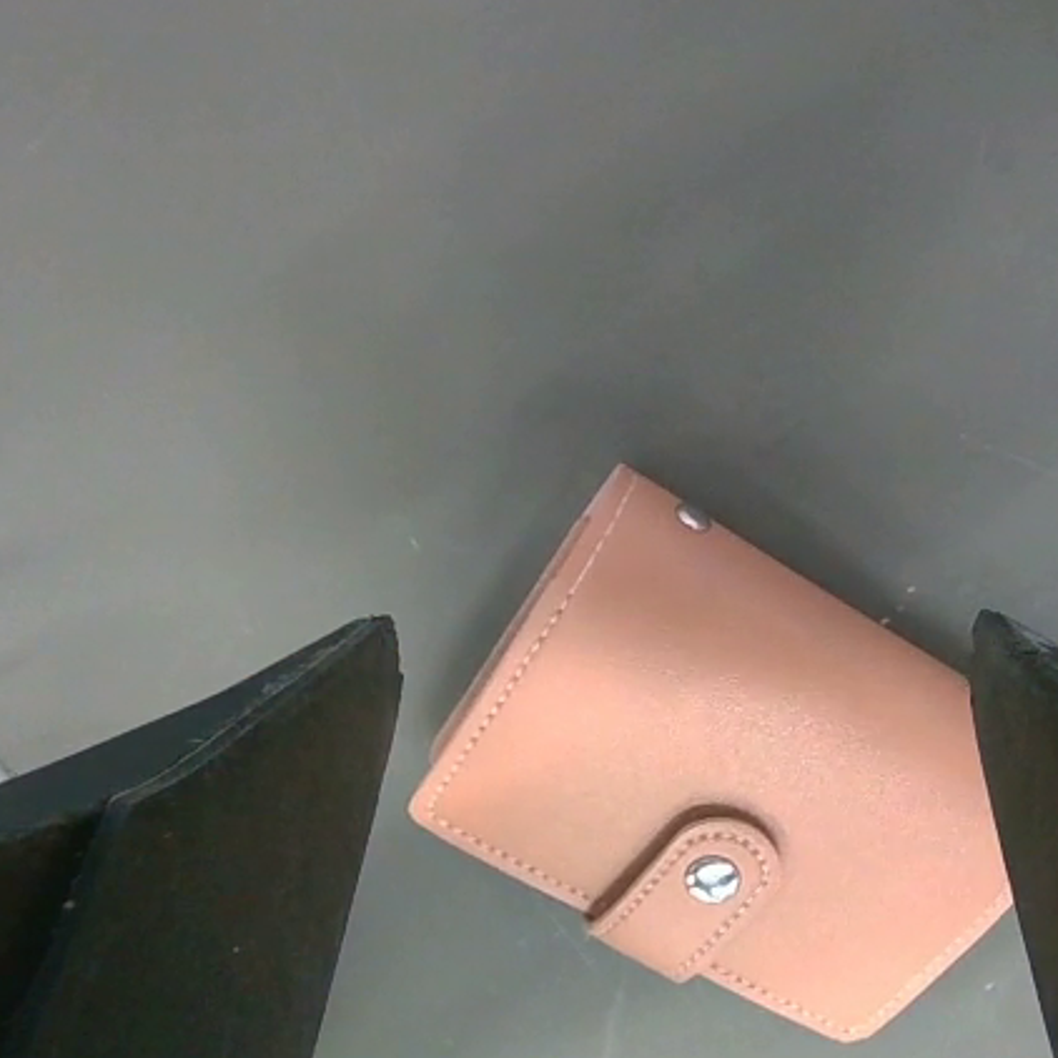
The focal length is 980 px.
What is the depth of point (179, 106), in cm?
16.8
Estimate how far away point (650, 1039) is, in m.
0.213
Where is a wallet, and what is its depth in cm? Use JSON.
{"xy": [695, 750], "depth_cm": 17.0}
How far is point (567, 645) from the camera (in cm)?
16.5
